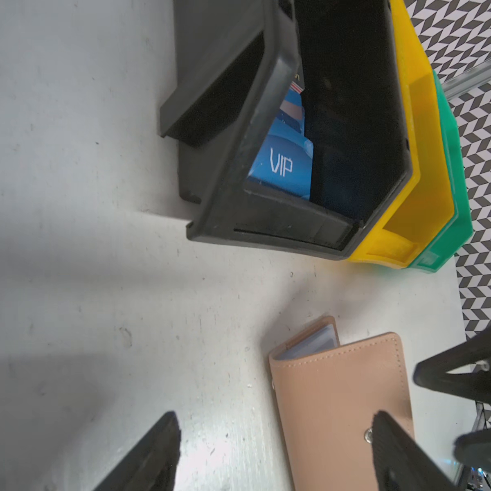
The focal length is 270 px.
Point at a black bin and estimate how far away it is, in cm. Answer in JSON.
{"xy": [239, 55], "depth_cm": 9.2}
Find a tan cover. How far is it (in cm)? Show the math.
Position in the image: (335, 386)
Edge pixels: (280, 415), (409, 393)
Span in the image = sqrt((409 - 280)**2 + (415 - 393)**2) = 131 px
True span ~ 7.7 cm
Distance = focal length * true span / span in the image = 270 * 7.7 / 131 = 15.9 cm
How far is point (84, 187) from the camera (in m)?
0.11
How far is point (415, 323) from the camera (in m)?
0.39
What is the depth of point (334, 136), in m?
0.20
